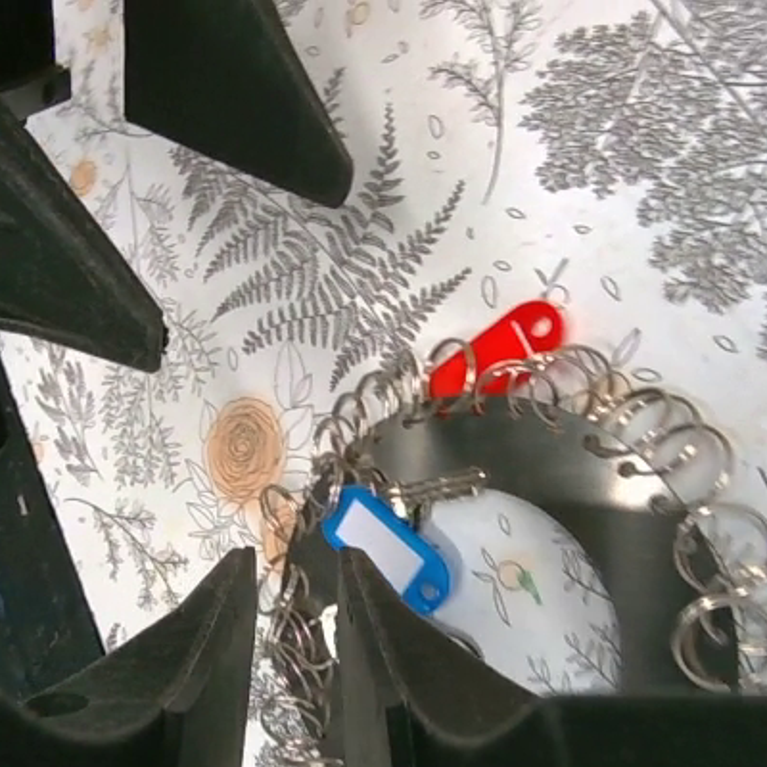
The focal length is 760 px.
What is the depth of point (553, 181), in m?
0.214
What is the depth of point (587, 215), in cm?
20.8
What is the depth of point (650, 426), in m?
0.194
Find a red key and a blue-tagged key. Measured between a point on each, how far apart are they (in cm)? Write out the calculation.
Red key: pixel (534, 328), depth: about 21.3 cm
Blue-tagged key: pixel (363, 524), depth: about 23.5 cm
Gap across the image: about 7.4 cm
Depth gap = 23.5 - 21.3 = 2.2 cm
Total distance = sqrt(gap across the image^2 + depth gap^2) = sqrt(7.4^2 + 2.2^2) = 7.7 cm
